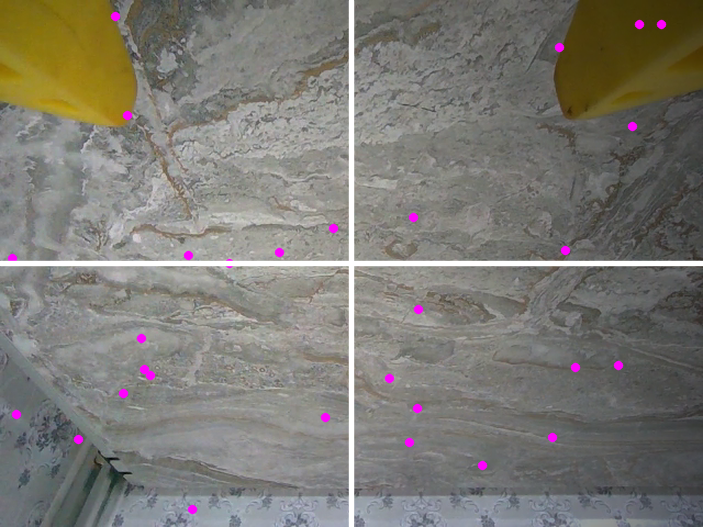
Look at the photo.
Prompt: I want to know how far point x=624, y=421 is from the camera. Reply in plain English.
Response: The camera depth at point x=624, y=421 is 11.4 in.

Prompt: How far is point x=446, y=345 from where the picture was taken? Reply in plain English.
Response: Seen from the camera, point x=446, y=345 lies at a depth of 9.6 in.

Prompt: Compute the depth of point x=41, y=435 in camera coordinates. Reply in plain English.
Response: By my estimate, point x=41, y=435 is 14.8 in from the camera.

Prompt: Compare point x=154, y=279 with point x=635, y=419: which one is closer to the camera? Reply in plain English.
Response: Point x=154, y=279 and point x=635, y=419 differ in depth, and the closer of them is point x=154, y=279.

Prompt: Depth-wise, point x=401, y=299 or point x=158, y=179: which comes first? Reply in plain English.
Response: Out of point x=401, y=299 and point x=158, y=179, closest to the camera is point x=158, y=179.

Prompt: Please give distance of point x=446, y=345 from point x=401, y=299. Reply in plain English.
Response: The real-world distance between point x=446, y=345 and point x=401, y=299 is approximately 1.8 in.

